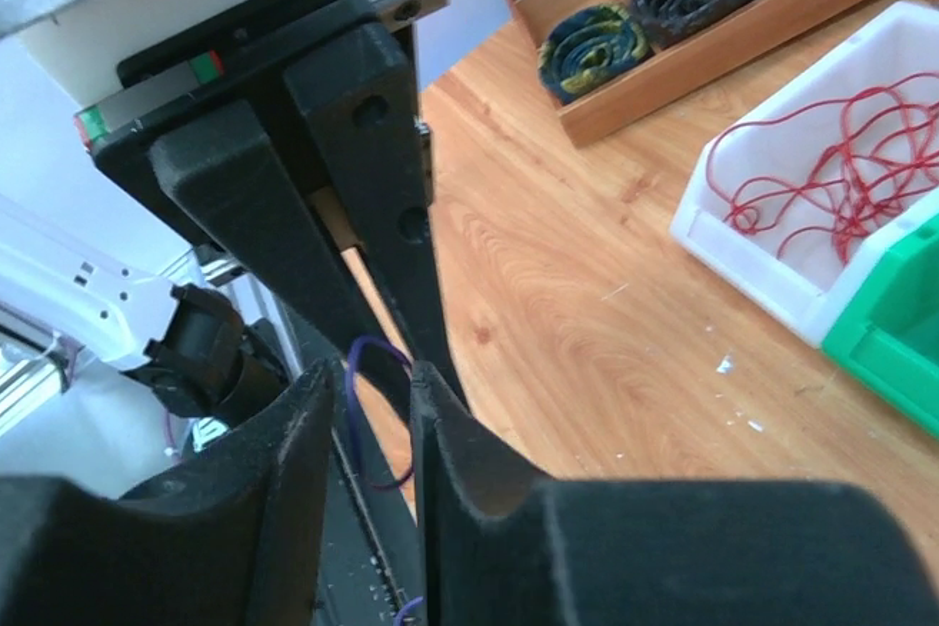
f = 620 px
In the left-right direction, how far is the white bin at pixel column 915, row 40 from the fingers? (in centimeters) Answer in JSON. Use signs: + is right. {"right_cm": 30.9}
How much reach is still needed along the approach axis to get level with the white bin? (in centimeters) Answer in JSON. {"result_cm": 26.6}
